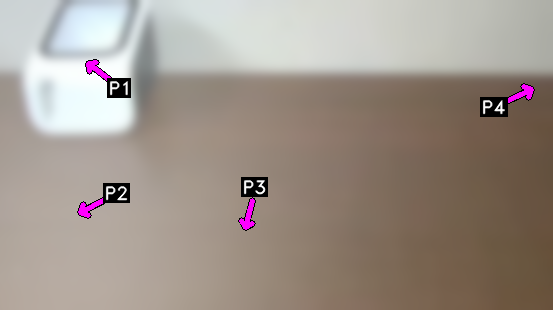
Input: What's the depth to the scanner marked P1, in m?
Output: Around 0.520m
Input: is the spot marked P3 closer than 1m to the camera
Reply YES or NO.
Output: YES
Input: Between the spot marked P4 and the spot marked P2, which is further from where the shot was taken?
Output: The spot marked P4
